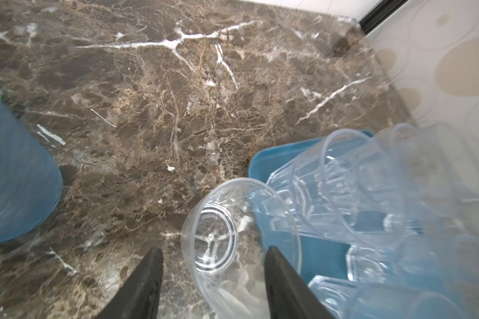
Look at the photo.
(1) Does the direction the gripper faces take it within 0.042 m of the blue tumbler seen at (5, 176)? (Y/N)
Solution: N
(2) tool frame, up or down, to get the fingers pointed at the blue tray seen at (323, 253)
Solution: down
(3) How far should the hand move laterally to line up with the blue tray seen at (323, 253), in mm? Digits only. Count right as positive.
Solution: 126
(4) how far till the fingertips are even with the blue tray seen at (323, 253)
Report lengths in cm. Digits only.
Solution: 7.8
